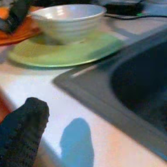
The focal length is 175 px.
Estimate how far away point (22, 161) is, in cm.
7.1
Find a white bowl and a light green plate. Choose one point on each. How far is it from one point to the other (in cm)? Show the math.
White bowl: pixel (69, 20), depth ≈ 32.2 cm
Light green plate: pixel (68, 51), depth ≈ 35.5 cm
Offset across the image ≈ 5.1 cm
Depth offset = 35.5 − 32.2 = 3.3 cm
Total distance = √(offset across the image² + depth offset²) = √(5.1² + 3.3²) = 6.1 cm
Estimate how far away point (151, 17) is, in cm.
56.2
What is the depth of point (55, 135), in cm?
18.8
